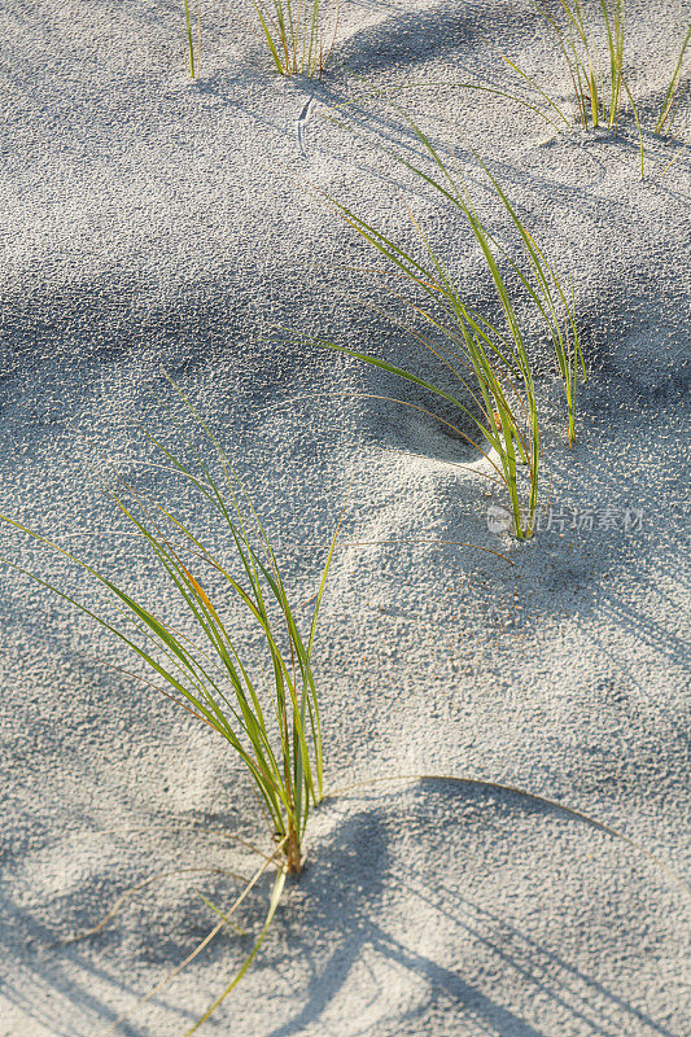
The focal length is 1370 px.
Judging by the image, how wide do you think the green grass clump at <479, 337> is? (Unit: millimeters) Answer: 262mm
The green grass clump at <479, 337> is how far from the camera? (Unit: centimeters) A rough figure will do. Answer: Looks like 148cm.
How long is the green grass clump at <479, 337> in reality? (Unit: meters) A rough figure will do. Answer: I'd say 0.45m.
